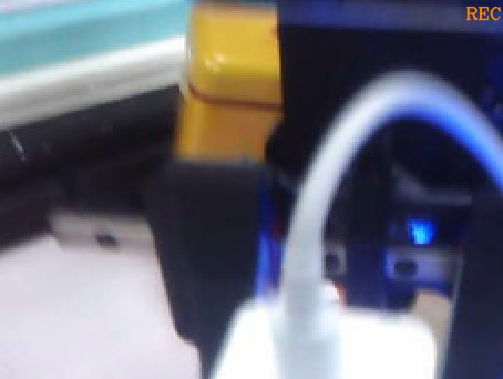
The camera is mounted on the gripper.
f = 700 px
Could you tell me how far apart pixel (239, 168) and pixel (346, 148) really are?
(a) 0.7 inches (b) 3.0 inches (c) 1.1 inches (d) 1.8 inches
b
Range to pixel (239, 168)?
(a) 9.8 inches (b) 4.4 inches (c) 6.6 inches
c
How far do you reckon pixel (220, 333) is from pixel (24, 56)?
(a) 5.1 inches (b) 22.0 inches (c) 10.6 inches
c
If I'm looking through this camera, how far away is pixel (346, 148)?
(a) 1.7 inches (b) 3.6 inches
b
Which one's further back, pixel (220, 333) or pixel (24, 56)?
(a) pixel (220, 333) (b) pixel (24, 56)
b
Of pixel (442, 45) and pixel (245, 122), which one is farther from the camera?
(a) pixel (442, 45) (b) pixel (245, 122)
b
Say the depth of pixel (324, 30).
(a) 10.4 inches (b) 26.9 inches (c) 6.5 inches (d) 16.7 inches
c
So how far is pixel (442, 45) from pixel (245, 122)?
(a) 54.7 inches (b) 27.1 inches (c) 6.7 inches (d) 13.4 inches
c
